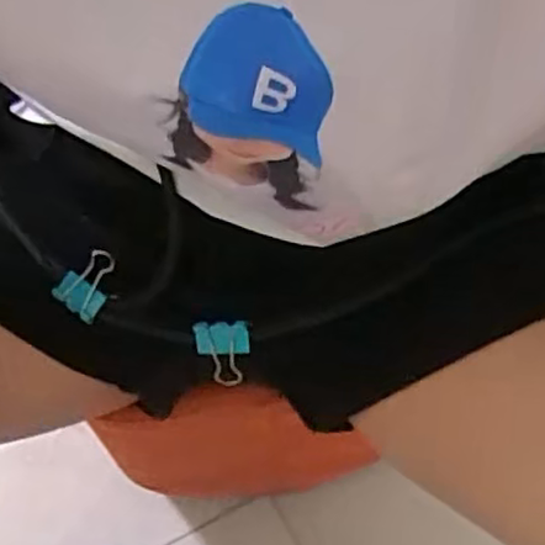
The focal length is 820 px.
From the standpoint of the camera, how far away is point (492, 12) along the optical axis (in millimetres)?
204

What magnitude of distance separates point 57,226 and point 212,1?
0.660ft

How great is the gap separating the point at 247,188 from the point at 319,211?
0.087 ft

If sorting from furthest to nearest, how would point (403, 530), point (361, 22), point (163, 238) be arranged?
point (403, 530), point (163, 238), point (361, 22)

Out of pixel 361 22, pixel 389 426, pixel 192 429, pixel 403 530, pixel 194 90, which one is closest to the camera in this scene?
pixel 361 22

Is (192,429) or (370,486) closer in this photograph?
(192,429)

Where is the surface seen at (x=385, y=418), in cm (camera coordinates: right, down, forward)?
(5.6, 7.3, 40.9)

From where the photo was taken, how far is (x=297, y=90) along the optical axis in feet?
0.752

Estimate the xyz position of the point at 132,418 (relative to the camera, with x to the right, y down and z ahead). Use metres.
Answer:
(-0.092, 0.096, 0.534)

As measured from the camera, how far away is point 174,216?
350mm

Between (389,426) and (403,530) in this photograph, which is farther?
(403,530)

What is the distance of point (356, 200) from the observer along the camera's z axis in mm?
272

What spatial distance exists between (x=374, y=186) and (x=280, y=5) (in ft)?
0.225

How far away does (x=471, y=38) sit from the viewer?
0.686ft

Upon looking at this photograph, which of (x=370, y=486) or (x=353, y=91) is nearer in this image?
(x=353, y=91)

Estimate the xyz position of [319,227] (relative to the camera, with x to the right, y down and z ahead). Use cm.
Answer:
(1.7, -1.6, 29.9)

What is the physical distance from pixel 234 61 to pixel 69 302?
204 mm

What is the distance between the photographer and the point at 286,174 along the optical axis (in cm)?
26.7

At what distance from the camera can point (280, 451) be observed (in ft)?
1.984

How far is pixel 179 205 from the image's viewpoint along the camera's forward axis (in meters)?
0.347

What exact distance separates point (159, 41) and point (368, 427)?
0.251 m

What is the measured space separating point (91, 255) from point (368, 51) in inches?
8.66

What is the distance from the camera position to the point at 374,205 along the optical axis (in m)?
0.275
